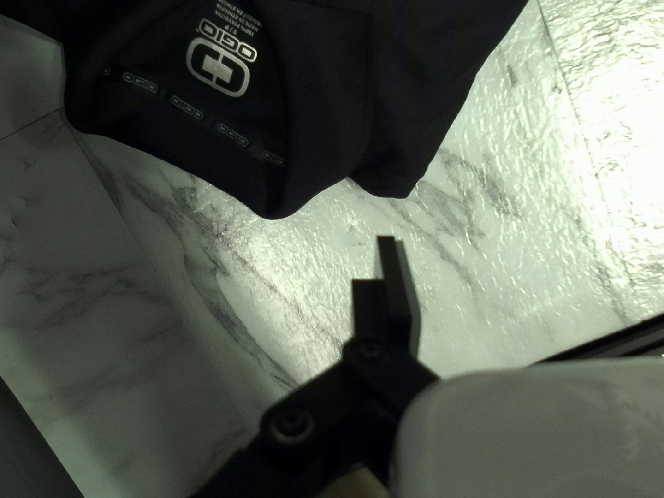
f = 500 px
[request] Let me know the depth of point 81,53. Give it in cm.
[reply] Estimated at 28.4 centimeters.
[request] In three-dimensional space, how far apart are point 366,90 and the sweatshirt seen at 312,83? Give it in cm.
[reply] Just about 3.0 centimeters.
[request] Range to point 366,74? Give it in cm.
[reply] Close to 27.8 centimeters.
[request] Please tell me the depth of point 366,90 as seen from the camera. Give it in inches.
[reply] It's about 11.1 inches away.
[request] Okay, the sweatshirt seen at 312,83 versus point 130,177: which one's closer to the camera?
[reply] The sweatshirt seen at 312,83, I think.
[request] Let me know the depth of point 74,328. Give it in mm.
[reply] The depth is 374 millimeters.
